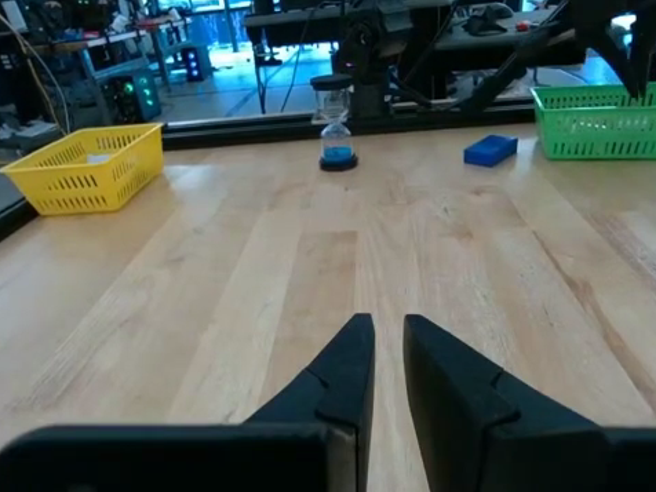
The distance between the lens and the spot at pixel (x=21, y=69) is 339 cm.
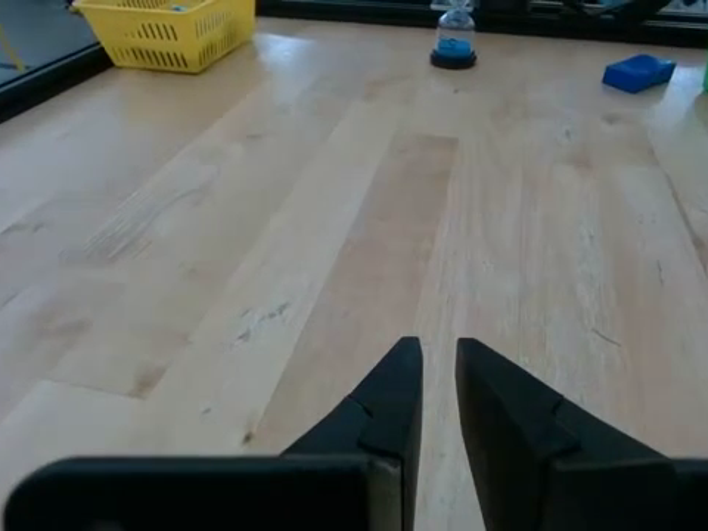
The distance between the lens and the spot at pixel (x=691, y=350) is 19 cm.
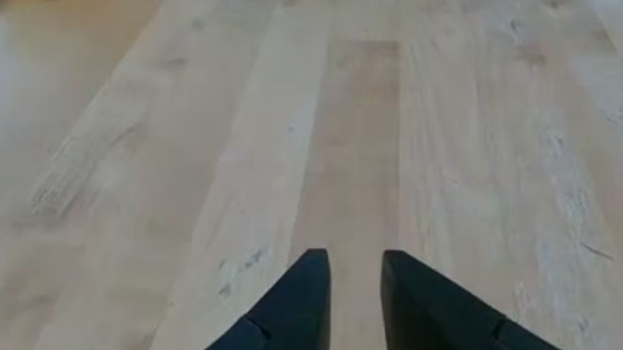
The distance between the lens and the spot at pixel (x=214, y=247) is 24 cm.
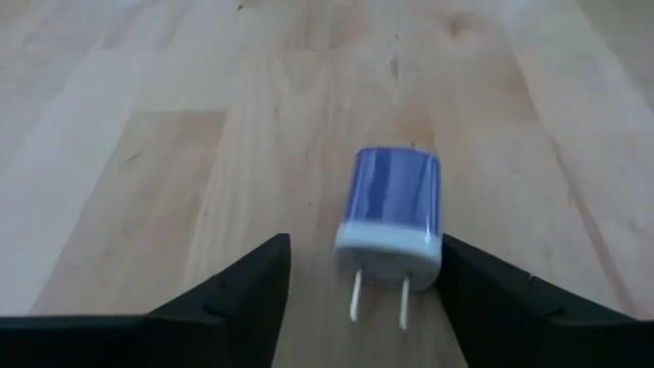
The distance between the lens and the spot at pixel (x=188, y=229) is 11 cm.
